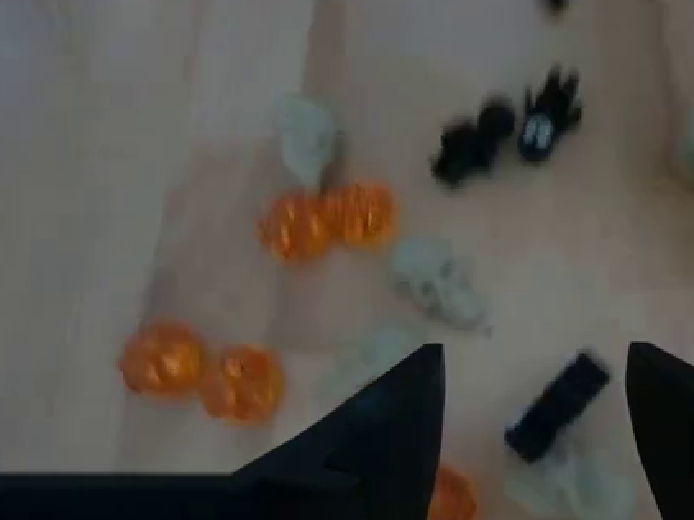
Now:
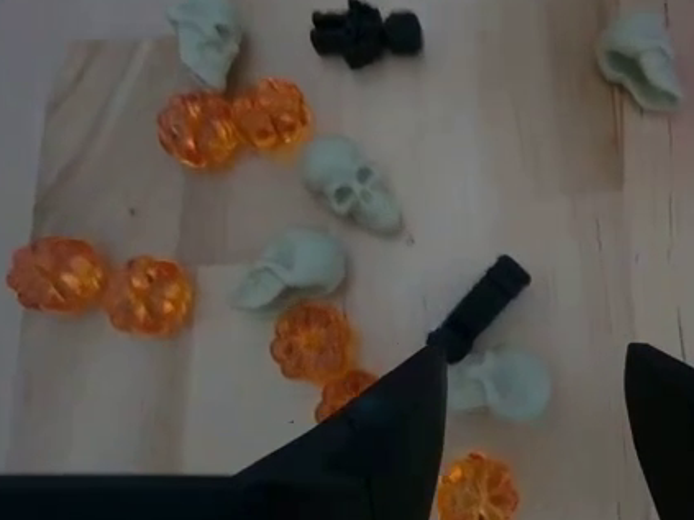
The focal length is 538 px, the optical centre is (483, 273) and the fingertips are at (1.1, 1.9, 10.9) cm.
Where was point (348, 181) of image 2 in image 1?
[431, 277]
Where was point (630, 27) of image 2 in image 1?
out of view
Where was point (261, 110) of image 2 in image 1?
[352, 210]
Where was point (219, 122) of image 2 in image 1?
[312, 221]
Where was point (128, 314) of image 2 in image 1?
[219, 399]
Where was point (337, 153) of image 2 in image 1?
[422, 252]
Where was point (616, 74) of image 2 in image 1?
[693, 176]
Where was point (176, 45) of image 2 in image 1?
[278, 147]
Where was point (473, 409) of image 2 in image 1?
out of view
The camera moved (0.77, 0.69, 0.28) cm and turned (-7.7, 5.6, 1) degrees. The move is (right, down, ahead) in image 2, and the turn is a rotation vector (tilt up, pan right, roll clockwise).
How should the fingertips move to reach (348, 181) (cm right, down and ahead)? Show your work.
Match in image 1: (431, 277)
Lens distortion: small
With the camera's turn undone = (431, 277) rotated by (7.7, -5.6, -1) degrees = (376, 205)
Shift in x = 376 - 348 = 28 px
Pixels from centre = 376 - 483 = -107 px
Depth = (focal length · move right - pixels from centre · move ahead) / shift = (538 · 0.77 - (-107) · 0.28) / 28 = (414.26 - (-29.96)) / 28 = 444.22 / 28 = 15.9 cm
Right of the camera = (x - centre x) · depth / focal length = (348 - 483) · 15.9 / 538 = -4.0 cm
Down from the camera = (y - centre y) · depth / focal length = (181 - 273) · 15.9 / 538 = -2.7 cm
Offset = (right, down, depth) - fingertips = (-4.0, -2.7, 15.9) - (1.1, 1.9, 10.9) = (-5.1, -4.6, 5.0) cm
If I closed now, would that point be between the fingertips? no
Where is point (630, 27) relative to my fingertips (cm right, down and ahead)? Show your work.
Match in image 1: out of view, so can't triangulate
Depth by eye ≈ 16.3 cm
Right of the camera = (x - centre x) · depth / focal length = (630 - 483) · 16.3 / 538 = 4.5 cm
Down from the camera = (y - centre y) · depth / focal length = (27 - 273) · 16.3 / 538 = -7.5 cm
Offset = (right, down, depth) - fingertips = (4.5, -7.5, 16.3) - (1.1, 1.9, 10.9) = (3.4, -9.4, 5.4) cm
If I closed now, would that point be between the fingertips? no
